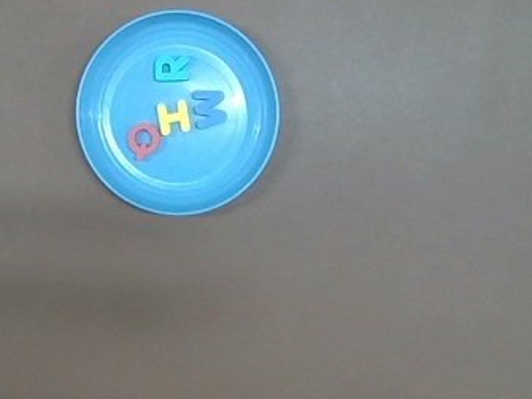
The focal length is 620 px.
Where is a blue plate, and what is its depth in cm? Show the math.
Position in the image: (177, 100)
Edge pixels: (177, 11), (177, 213)
Size in the image = 213 - 11 = 202 px
Actual size ≈ 19.7 cm
Depth = focal length * actual size / size in the image = 620 * 19.7 / 202 = 60.5 cm
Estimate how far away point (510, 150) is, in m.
0.615
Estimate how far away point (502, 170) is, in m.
0.618
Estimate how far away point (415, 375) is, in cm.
64.9
